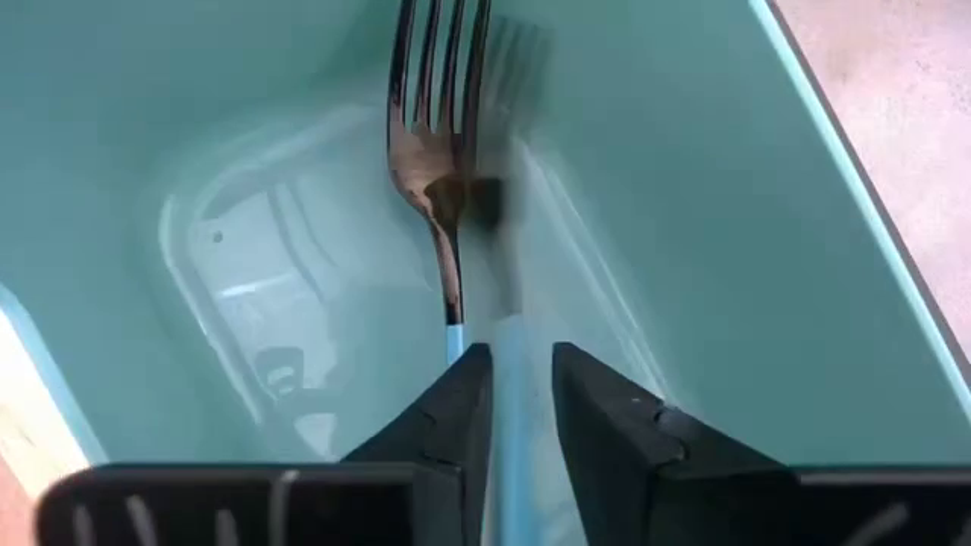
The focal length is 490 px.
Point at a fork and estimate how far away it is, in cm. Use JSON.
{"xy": [430, 149], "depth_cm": 13.0}
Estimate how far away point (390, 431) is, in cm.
6.5
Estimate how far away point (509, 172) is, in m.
0.152
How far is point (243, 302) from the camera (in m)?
0.139
